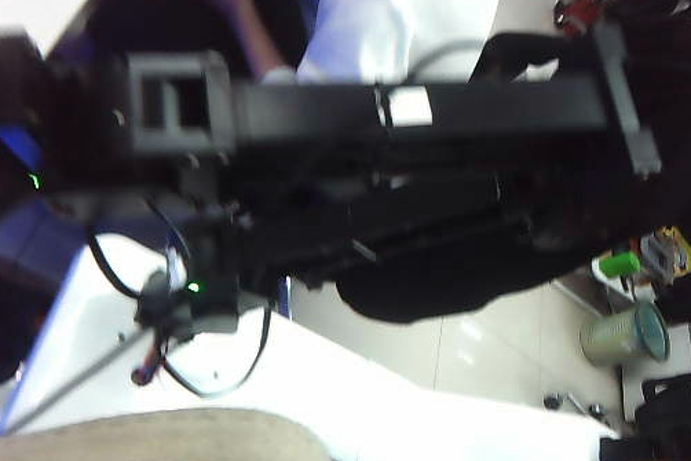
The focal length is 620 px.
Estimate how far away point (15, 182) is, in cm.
25.8
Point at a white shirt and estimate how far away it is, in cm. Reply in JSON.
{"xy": [384, 2], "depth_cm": 72.2}
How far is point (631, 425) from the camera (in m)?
2.825
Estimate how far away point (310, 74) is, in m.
0.821
